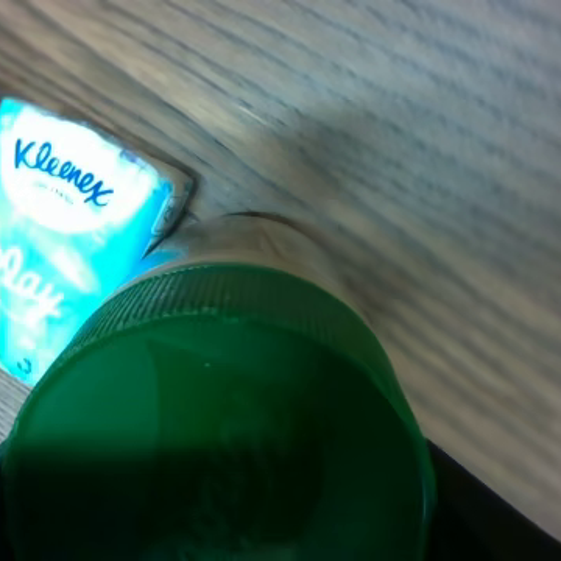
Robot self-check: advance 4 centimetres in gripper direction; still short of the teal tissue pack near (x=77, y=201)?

Yes

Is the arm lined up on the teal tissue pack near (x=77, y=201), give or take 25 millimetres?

No

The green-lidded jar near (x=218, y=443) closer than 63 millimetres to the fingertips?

Yes

